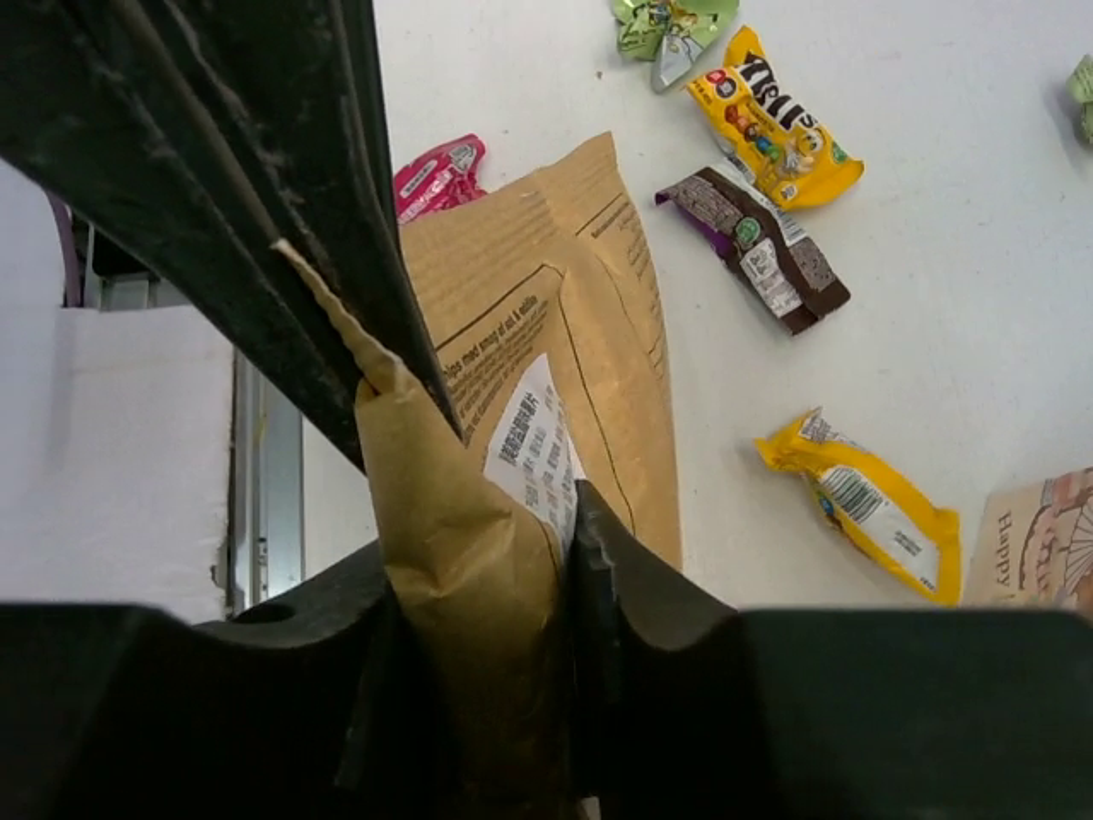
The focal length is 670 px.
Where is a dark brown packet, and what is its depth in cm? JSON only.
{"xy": [806, 291], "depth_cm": 40.0}
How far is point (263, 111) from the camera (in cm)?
5.9
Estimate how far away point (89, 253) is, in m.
0.427
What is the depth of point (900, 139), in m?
0.447
